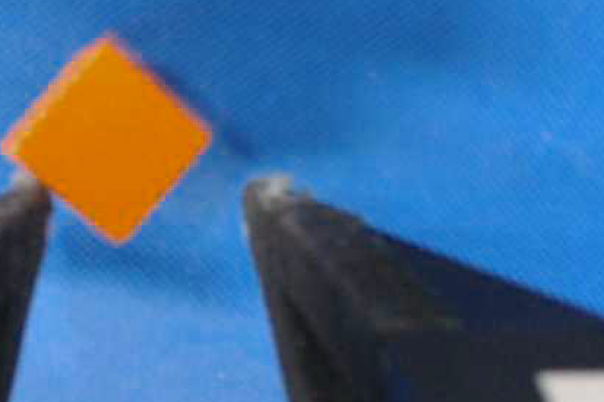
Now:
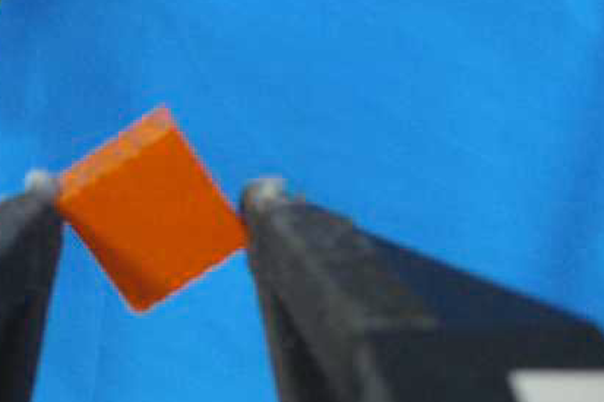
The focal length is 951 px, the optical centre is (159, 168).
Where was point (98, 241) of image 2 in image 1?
moved
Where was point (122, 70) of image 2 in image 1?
out of view
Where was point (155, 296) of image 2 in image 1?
moved
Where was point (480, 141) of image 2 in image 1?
out of view
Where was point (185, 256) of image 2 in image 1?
moved
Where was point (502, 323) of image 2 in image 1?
on the gripper
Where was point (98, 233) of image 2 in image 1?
moved
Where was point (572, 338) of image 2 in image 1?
on the gripper
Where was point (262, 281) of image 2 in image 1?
on the gripper
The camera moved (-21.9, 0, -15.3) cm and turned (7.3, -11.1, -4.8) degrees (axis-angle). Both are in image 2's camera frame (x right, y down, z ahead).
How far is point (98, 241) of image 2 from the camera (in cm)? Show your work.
Match in image 1: it moved, so can't triangulate
Estimated depth: about 14.7 cm
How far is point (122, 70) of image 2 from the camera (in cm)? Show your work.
Match in image 1: out of view, so can't triangulate
Estimated depth: about 35.8 cm
